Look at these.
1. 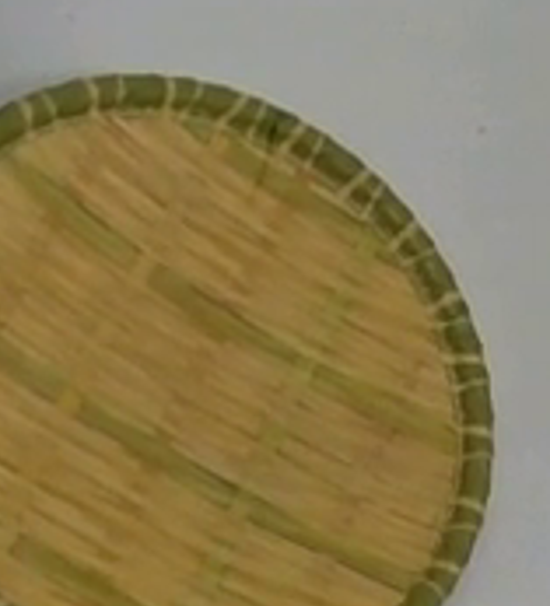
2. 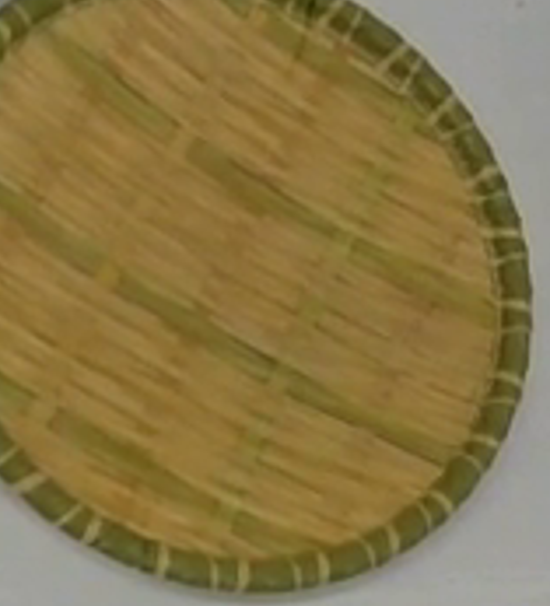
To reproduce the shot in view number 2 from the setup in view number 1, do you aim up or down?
Down
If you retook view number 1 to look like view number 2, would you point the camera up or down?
Down
